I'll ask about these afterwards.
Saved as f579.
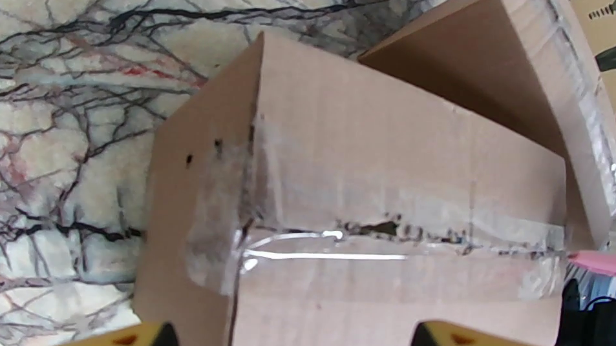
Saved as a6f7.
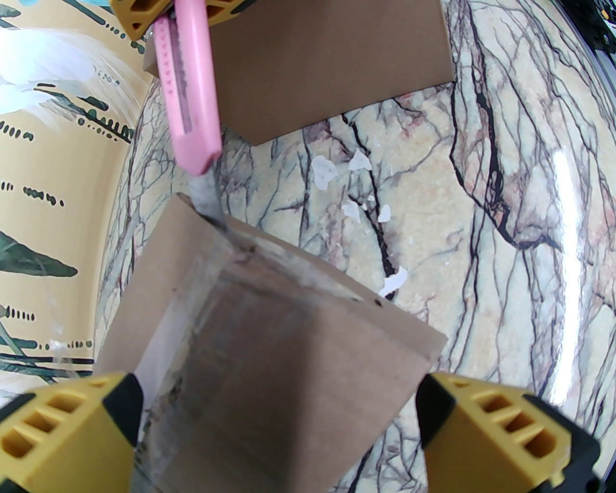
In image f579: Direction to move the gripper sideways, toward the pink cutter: right.
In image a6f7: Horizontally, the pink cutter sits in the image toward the left.
